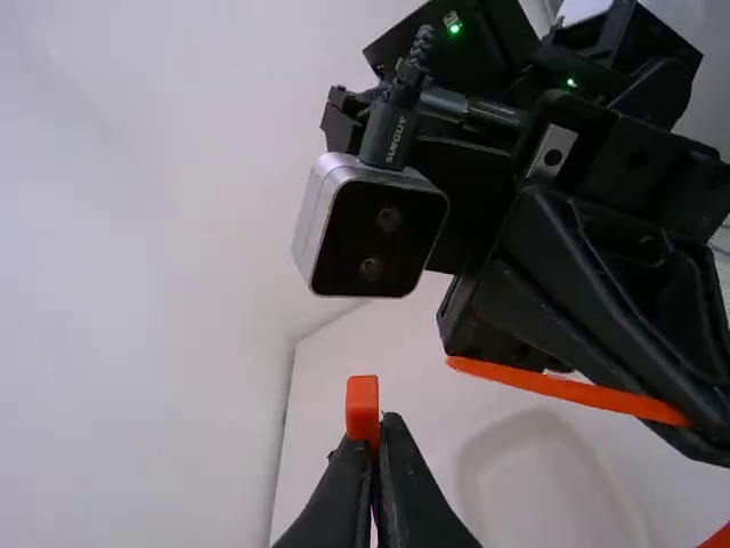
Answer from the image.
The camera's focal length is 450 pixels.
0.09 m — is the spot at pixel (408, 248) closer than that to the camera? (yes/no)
no

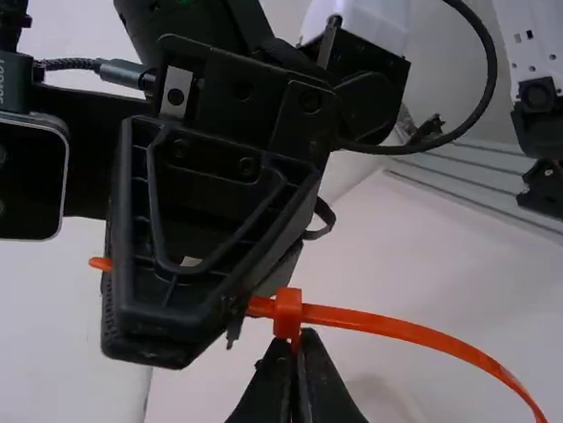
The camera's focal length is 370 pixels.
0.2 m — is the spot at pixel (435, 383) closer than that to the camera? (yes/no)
no

